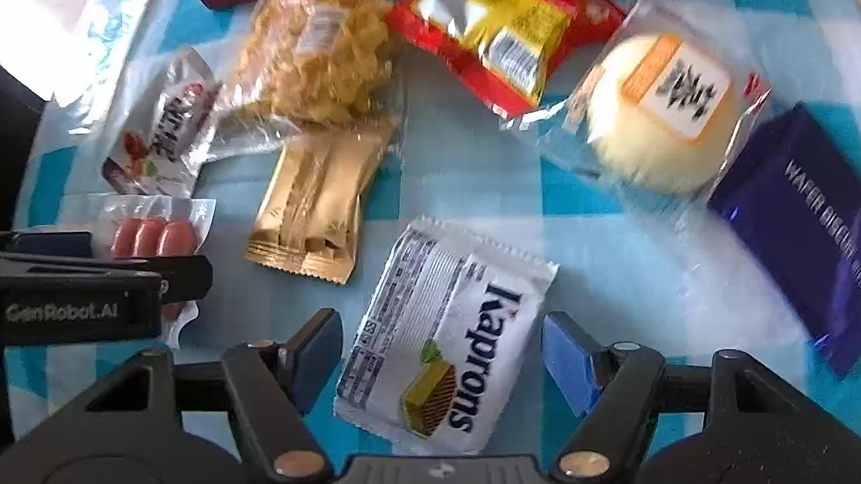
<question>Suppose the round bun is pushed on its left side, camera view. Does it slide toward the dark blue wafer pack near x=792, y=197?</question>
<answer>yes</answer>
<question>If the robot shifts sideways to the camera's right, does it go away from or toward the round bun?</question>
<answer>toward</answer>
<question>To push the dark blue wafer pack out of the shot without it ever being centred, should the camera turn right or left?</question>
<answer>left</answer>
